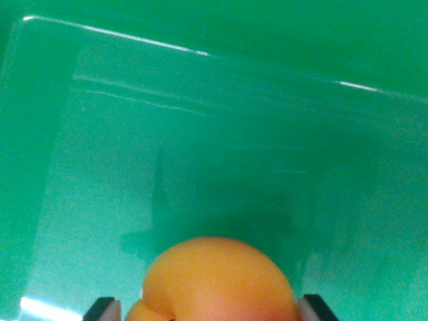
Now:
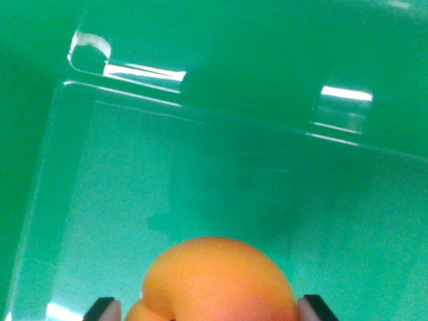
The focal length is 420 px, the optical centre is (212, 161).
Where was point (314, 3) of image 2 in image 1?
out of view
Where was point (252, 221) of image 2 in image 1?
[262, 193]
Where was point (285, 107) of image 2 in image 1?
[306, 42]
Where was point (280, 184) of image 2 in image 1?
[298, 147]
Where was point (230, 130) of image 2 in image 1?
[234, 78]
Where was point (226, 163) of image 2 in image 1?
[229, 121]
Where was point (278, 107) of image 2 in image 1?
[297, 43]
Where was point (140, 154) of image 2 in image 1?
[120, 109]
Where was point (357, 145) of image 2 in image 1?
[397, 96]
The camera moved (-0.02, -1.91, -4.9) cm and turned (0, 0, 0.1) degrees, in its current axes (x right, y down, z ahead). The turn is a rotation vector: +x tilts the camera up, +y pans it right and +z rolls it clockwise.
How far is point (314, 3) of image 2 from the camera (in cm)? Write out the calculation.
In image 1: out of view, so can't triangulate
Depth by eye ≈ 11.7 cm
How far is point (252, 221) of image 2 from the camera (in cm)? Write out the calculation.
In image 1: (262, 193)
Lens distortion: small
Without the rotation = (262, 193) rotated by (0, 0, -0.1) degrees = (262, 193)
Shift in y = 193 − 221 = -28 px
Pixels from centre = 193 − 161 = 32 px
Depth = (focal length × move down − pixels from centre × move ahead) / shift = (420 × (-1.91) − 32 × (-4.9)) / (-28) = (-802.2 − (-156.8)) / (-28) = -645.4 / (-28) = 23.1 cm
